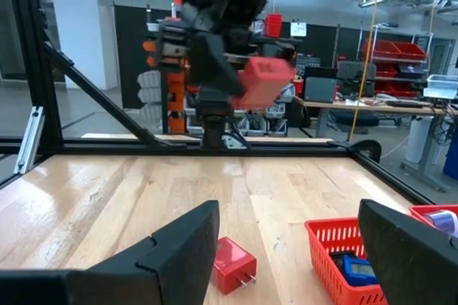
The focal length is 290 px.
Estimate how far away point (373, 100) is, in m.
2.539
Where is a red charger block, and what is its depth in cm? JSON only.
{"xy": [234, 272], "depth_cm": 30.6}
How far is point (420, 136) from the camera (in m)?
2.929
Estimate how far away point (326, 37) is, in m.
4.128
